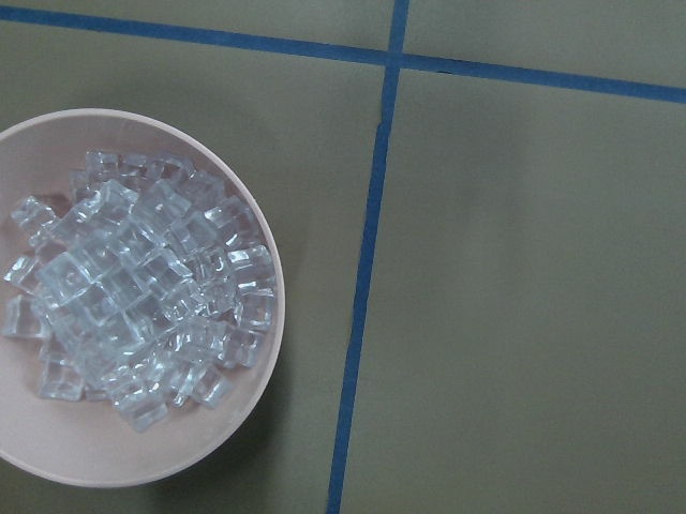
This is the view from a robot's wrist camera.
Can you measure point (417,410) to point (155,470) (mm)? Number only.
180

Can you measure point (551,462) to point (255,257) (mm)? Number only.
260

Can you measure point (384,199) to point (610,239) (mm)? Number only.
163

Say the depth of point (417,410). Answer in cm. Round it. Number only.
36

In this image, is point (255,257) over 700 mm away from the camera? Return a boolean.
False

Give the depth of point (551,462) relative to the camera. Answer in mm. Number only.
360

